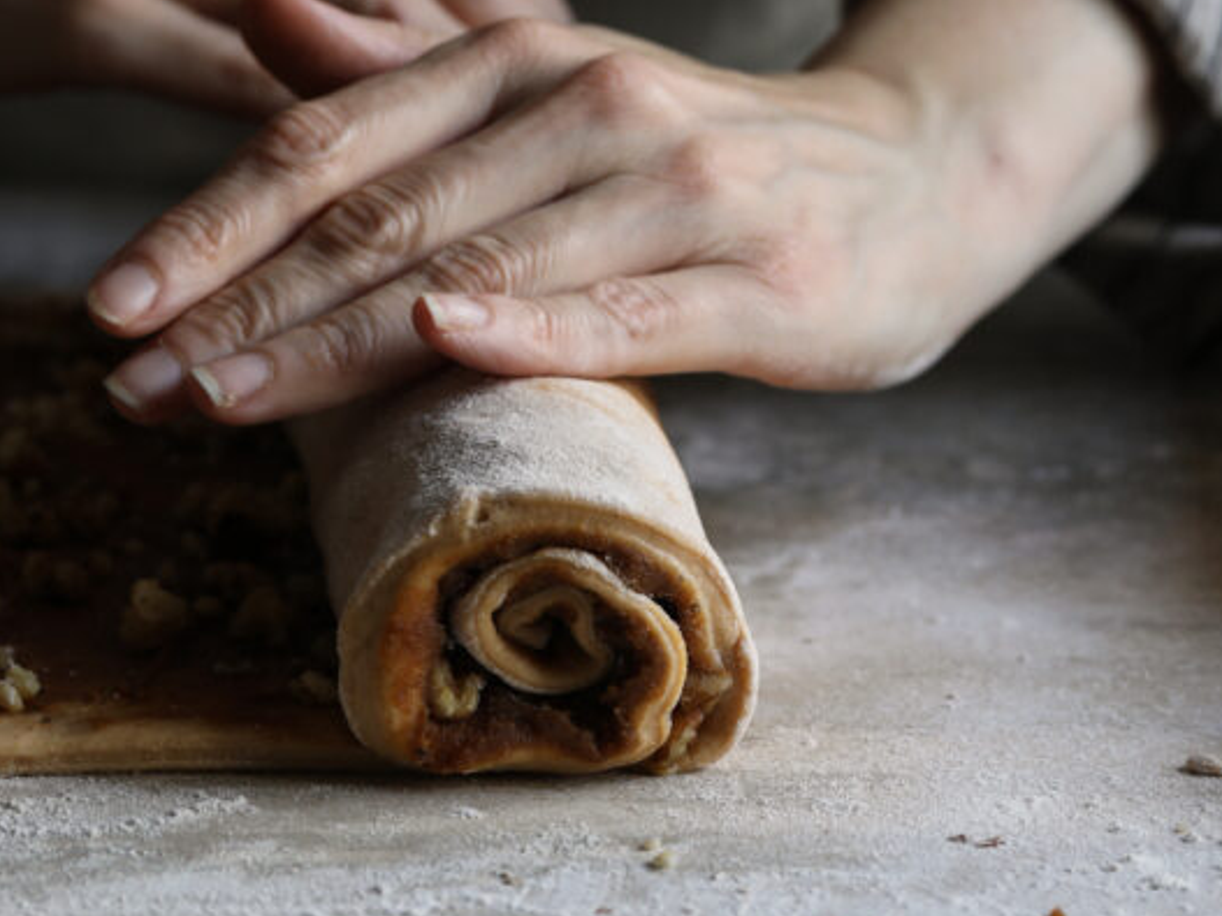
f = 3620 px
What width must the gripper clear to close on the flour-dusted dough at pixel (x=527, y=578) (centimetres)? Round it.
About 7 cm across.

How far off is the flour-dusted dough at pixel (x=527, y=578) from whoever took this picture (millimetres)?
The camera is 605 mm from the flour-dusted dough at pixel (x=527, y=578).

